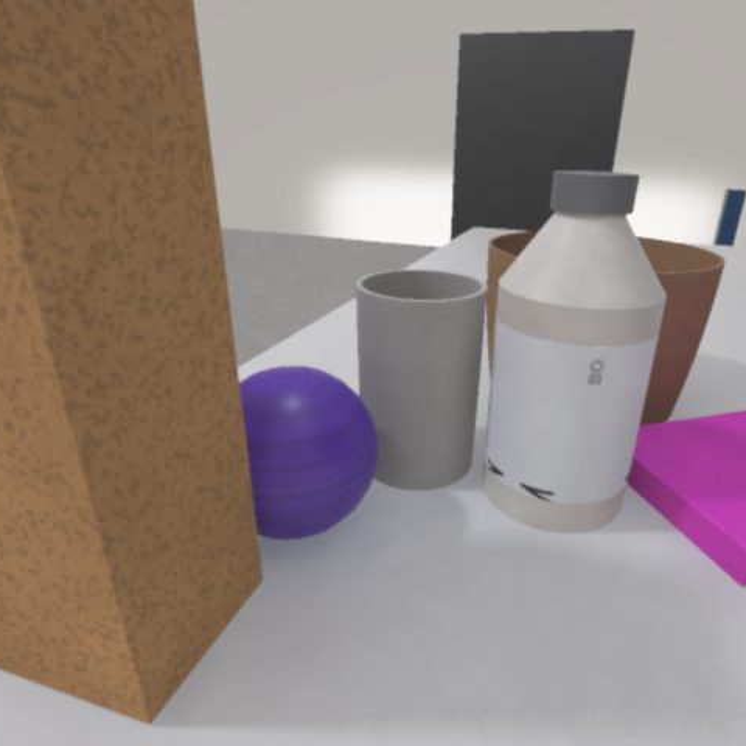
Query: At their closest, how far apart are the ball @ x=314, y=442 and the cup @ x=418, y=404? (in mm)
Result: 8 millimeters
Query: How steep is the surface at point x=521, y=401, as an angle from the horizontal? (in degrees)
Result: 90 deg
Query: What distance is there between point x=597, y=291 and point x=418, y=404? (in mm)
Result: 85 millimeters
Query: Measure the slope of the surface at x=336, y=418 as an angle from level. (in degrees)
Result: 49 deg
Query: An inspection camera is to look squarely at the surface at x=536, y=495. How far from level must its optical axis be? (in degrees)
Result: 1 deg
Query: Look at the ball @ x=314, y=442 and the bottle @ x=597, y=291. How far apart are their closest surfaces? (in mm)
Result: 49 millimeters
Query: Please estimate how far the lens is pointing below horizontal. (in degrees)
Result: 23 deg
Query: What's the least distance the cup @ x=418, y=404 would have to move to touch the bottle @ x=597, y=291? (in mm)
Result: 6 millimeters
